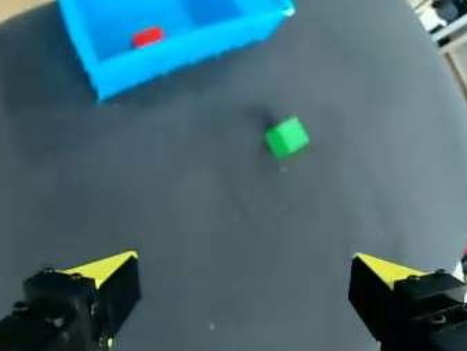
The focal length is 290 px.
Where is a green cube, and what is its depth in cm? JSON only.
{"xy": [286, 137], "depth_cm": 30.1}
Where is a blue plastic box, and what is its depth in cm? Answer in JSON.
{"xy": [192, 51], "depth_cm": 27.6}
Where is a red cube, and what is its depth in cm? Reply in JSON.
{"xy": [147, 38], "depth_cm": 26.1}
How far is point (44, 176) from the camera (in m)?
0.218
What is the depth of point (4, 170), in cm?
20.0
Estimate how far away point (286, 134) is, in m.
0.301
